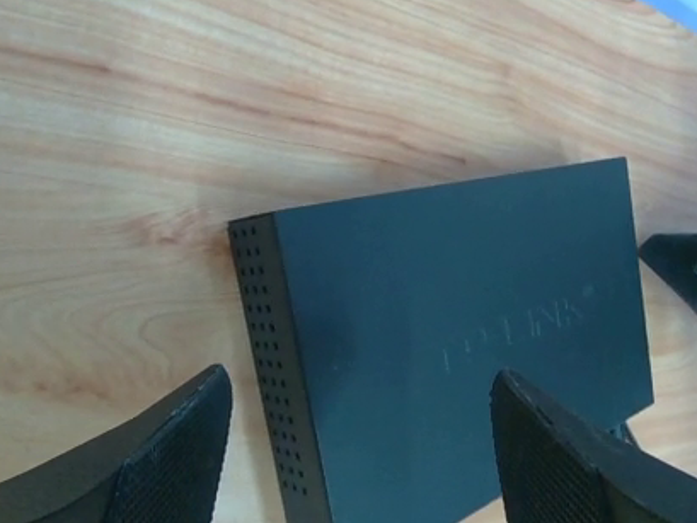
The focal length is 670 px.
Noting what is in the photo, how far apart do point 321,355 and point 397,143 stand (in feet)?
0.28

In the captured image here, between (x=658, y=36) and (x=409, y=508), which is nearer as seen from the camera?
(x=409, y=508)

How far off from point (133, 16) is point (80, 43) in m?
0.02

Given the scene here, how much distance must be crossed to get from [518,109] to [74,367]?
184 mm

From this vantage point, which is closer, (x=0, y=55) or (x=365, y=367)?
(x=0, y=55)

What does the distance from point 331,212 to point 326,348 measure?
0.113 ft

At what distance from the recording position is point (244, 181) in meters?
0.18

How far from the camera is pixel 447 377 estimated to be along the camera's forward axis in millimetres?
191

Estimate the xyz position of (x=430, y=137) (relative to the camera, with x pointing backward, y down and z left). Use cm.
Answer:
(-22.8, -4.2, -2.8)

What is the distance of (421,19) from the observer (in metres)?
0.23

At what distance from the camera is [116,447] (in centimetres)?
9.9

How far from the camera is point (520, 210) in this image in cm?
21.4

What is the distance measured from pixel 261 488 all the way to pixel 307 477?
19mm

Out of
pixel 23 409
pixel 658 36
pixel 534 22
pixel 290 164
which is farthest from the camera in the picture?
pixel 658 36

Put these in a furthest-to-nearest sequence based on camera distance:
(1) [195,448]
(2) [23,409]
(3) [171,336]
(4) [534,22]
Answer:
(4) [534,22]
(3) [171,336]
(2) [23,409]
(1) [195,448]

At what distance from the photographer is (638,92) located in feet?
1.01

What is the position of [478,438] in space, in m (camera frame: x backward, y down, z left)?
(-0.198, 0.054, -0.039)

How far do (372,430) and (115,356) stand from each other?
68 mm

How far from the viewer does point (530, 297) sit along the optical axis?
0.707 ft

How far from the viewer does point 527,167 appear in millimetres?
258

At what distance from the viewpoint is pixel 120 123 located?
0.17 m

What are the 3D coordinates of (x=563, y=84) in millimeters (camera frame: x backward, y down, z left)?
(-274, -72, -88)

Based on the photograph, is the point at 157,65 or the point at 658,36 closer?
the point at 157,65
